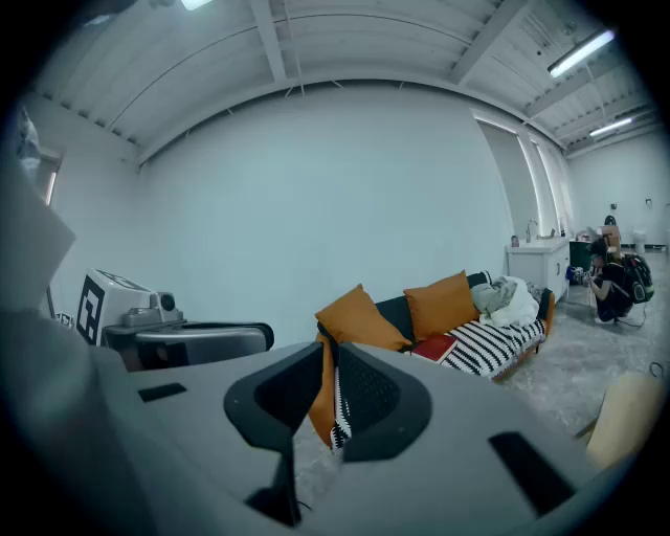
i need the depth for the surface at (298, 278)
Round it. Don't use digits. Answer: One hundred fourteen centimetres
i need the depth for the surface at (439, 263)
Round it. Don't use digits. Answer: One hundred sixteen centimetres
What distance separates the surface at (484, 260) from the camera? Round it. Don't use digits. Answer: One hundred sixteen centimetres
